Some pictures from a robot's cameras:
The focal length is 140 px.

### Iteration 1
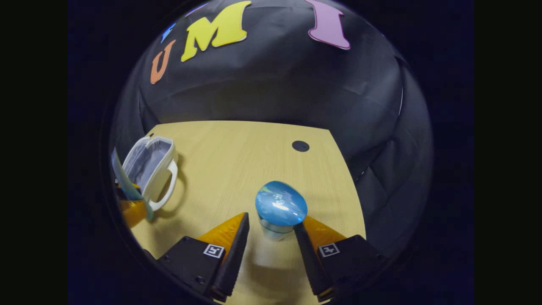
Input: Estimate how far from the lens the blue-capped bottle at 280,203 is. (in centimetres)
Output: 10.7
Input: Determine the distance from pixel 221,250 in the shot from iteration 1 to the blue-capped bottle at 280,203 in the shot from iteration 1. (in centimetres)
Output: 6.2
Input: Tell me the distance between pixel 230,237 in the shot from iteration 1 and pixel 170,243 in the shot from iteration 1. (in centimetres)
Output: 22.4

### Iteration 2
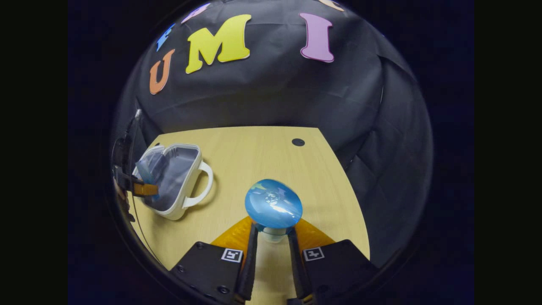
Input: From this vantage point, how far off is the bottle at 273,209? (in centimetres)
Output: 8.5

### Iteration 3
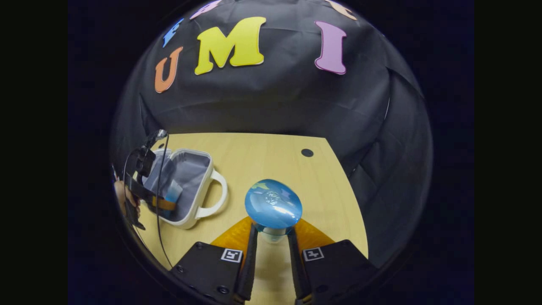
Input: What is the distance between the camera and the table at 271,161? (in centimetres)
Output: 53.4
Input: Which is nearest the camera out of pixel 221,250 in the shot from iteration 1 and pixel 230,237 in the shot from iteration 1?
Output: pixel 221,250 in the shot from iteration 1
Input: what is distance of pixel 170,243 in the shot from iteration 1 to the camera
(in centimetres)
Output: 18.2
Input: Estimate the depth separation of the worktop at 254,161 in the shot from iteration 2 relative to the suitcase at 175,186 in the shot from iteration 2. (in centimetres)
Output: 12.1
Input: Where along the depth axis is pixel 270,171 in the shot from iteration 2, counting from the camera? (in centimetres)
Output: 44.4
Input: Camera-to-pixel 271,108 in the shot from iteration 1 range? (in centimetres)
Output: 52.9
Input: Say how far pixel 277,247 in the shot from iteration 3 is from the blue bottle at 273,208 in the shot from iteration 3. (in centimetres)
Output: 27.3
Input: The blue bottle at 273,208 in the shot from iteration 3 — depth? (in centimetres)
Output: 8.4
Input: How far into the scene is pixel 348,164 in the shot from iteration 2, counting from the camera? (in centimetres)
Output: 99.8
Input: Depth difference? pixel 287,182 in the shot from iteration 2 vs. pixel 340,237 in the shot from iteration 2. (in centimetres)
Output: 13.9
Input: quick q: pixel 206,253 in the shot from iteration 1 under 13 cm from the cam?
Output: Yes.
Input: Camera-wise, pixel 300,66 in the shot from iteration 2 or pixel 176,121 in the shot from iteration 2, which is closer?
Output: pixel 300,66 in the shot from iteration 2
